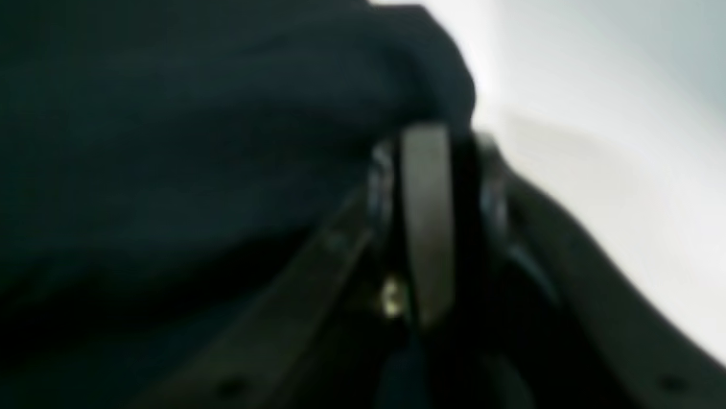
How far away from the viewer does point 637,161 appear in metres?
0.165

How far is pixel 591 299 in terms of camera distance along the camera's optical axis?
0.067 m

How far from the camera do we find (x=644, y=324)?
0.062 m

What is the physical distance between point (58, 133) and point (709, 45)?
0.220m

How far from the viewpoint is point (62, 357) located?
0.155m

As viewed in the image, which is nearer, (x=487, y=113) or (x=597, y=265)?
(x=597, y=265)

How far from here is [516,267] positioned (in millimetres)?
84

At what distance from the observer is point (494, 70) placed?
0.184 meters

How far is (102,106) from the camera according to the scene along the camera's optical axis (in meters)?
0.172

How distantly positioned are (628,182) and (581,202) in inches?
0.71

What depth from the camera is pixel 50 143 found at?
170 millimetres

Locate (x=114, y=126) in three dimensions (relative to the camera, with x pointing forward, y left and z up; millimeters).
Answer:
(169, 71, 23)

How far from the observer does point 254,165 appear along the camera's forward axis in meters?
0.162

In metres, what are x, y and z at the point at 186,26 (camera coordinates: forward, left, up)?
(0.185, 0.056, 0.058)

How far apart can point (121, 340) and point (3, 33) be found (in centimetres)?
11.0

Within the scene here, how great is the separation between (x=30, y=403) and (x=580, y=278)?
145 mm

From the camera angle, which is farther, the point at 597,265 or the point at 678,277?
the point at 678,277

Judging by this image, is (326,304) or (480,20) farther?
(480,20)

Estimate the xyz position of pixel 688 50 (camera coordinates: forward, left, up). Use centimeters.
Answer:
(17.8, -12.1, 5.8)

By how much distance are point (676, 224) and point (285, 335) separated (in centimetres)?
14.2

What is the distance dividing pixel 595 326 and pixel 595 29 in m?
0.159
